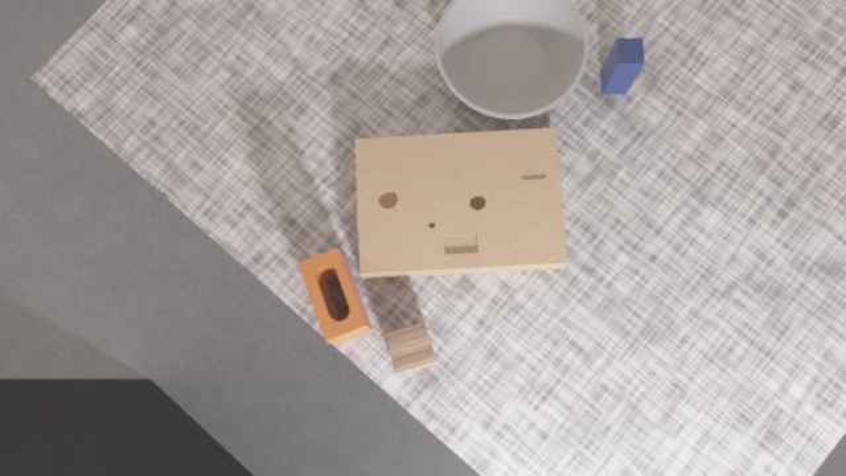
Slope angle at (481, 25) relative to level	42 degrees
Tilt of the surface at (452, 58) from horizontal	50 degrees
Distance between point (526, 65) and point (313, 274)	26.2 cm
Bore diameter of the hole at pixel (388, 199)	1.5 cm
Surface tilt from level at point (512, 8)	46 degrees
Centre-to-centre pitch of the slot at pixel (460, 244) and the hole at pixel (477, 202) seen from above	3.7 cm
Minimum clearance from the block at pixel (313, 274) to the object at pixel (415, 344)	1.2 cm
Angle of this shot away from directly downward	11 degrees
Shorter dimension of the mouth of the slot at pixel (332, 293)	1.6 cm
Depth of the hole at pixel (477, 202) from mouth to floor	1.0 cm
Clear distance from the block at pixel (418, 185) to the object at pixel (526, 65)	0.9 cm
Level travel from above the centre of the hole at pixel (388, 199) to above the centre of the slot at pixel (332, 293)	8.8 cm
